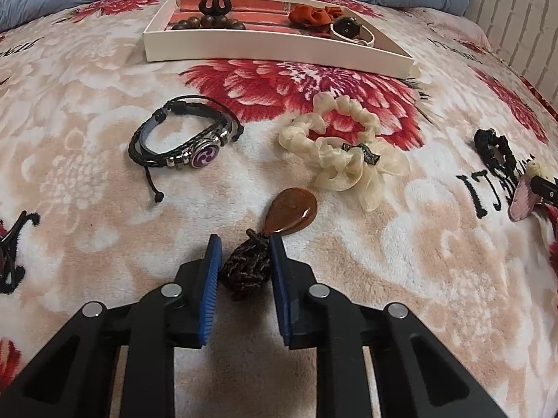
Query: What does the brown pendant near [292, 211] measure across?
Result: Around 2.7 cm
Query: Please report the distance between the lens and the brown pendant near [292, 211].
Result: Around 13.6 cm
